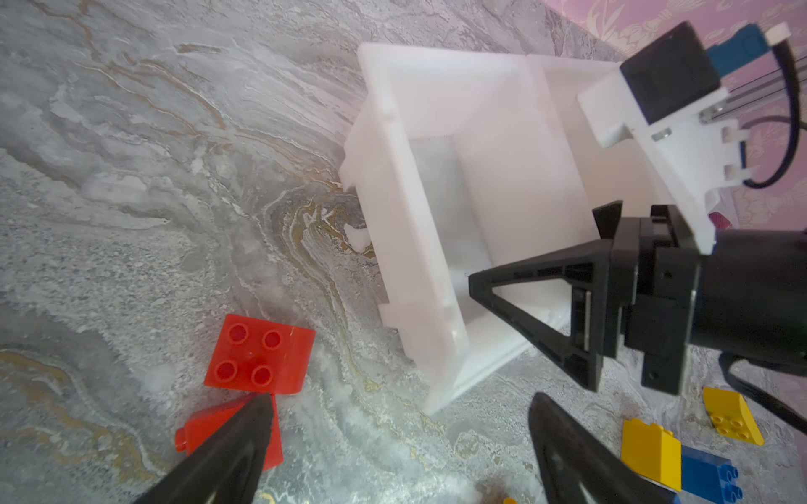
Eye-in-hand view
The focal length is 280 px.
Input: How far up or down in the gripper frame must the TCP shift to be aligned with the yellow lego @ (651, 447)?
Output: The gripper's vertical error to the yellow lego @ (651, 447), expressed in its own frame, is 183 mm down.
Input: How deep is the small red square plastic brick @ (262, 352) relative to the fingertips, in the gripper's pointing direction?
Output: Around 46 mm forward.
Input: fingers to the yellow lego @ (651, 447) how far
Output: I'd put it at 310 mm.
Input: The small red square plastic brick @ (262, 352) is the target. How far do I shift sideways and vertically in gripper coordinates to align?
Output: You'd move 69 mm to the left and 22 mm down.
